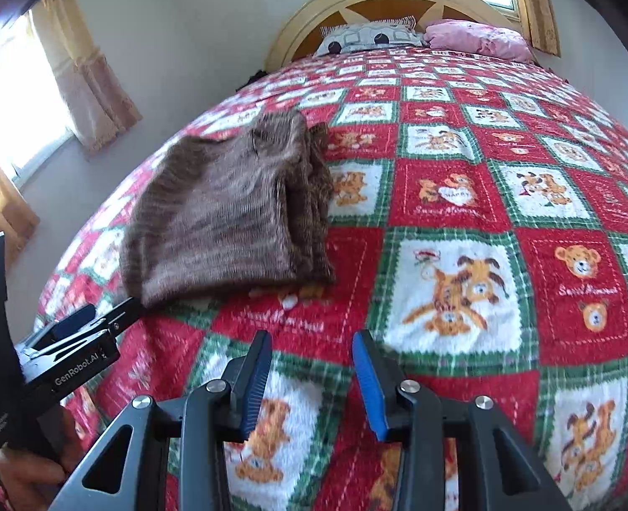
The direct distance between the surface at [367, 109] and the surface at [436, 75] works out to 0.324 m.
The direct distance between the surface at [450, 180] and the surface at [237, 397] works out to 0.205 m.
The direct distance between the surface at [334, 65] and the surface at [438, 310] works out to 0.965 m.
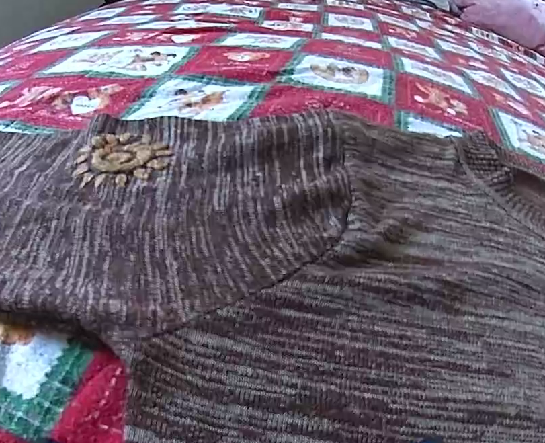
The direct distance between the surface at [157, 213] and the surface at [266, 312] works out to 0.071 m.
The direct distance between the surface at [294, 73] and the surface at [76, 141] works out to 0.187 m.
The direct distance between the surface at [44, 316] and the surface at [485, 206] works out to 0.217 m.
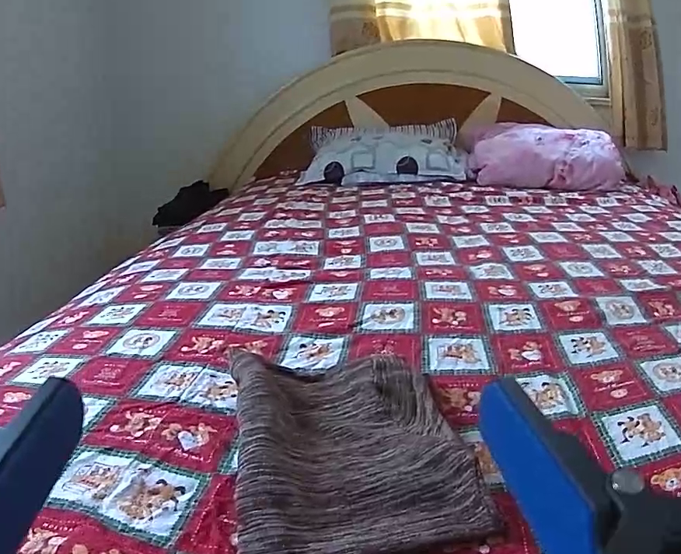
The direct distance between the surface at [548, 163] and the surface at [469, 191] works out to 0.324 m.
The direct distance between the surface at [183, 246] and the surface at [96, 82] works out to 1.318 m.
The direct distance between the surface at [371, 11] and the surface at [511, 219] works out to 1.177 m.
